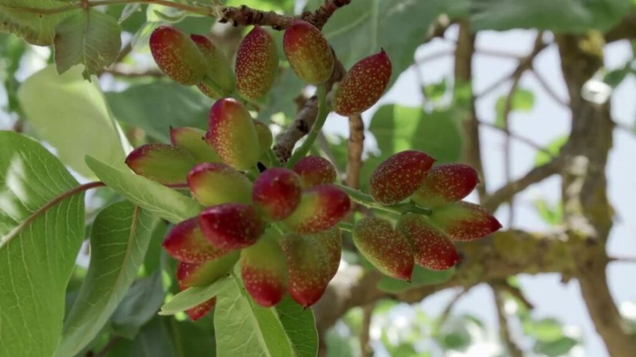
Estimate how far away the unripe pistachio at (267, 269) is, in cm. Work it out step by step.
Edges: (267, 230), (267, 307)
Real span ≈ 2.3 cm
Span in the image = 307 - 230 = 77 px
Focal length ≈ 1510 px
Distance from the camera = focal length · real span / span in the image = 1510 · 2.3 / 77 = 45.1 cm
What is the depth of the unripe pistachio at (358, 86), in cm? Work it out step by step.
Edges: (387, 54), (336, 113)
Real span ≈ 2.5 cm
Span in the image = √((387 - 336)² + (113 - 54)²) = 78 px
Distance from the camera = focal length · real span / span in the image = 1510 · 2.5 / 78 = 48.4 cm
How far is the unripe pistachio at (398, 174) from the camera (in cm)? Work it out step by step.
Edges: (419, 151), (379, 203)
Real span ≈ 2.1 cm
Span in the image = √((419 - 379)² + (203 - 151)²) = 66 px
Distance from the camera = focal length · real span / span in the image = 1510 · 2.1 / 66 = 48.0 cm
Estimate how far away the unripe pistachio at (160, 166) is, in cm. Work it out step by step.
Edges: (126, 158), (186, 182)
Real span ≈ 2.1 cm
Span in the image = √((186 - 126)² + (182 - 158)²) = 65 px
Distance from the camera = focal length · real span / span in the image = 1510 · 2.1 / 65 = 48.8 cm
